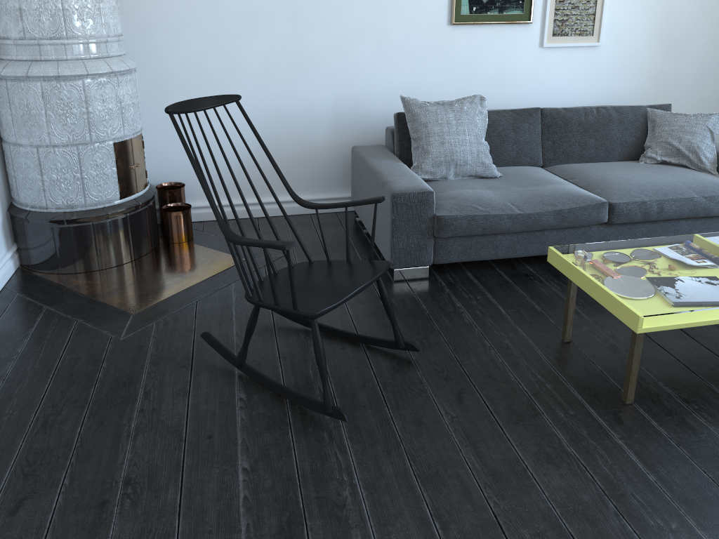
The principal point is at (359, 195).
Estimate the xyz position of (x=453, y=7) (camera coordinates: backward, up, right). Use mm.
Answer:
(-3919, 1195, 599)

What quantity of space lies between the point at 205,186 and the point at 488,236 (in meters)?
1.55

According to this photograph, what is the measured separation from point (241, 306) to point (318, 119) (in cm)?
150

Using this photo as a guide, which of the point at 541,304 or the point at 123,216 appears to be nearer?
the point at 541,304

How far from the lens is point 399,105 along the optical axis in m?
4.06

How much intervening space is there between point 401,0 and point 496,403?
8.45ft

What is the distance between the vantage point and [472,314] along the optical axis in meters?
2.82

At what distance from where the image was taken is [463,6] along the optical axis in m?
3.95

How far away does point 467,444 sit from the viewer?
2.00m

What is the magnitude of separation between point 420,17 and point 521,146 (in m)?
1.03

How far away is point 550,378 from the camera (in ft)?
7.72

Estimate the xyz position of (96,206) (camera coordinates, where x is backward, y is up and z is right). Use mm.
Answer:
(-3202, -56, -1362)

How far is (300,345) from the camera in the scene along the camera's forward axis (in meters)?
2.57

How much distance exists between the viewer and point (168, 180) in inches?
154

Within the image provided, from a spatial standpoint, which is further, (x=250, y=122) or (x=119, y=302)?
(x=119, y=302)

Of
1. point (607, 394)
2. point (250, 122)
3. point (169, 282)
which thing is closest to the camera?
point (607, 394)

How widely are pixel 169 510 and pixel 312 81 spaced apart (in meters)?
2.70

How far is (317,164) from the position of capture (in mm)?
4067

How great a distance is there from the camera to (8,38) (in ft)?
9.75

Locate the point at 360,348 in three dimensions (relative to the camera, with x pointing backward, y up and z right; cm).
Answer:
(-255, -63, 0)

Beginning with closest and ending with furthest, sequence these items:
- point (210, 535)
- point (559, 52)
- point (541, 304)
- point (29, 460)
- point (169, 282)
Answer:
point (210, 535) → point (29, 460) → point (541, 304) → point (169, 282) → point (559, 52)

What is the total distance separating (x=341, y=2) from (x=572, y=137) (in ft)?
5.50

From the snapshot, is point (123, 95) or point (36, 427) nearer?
point (36, 427)
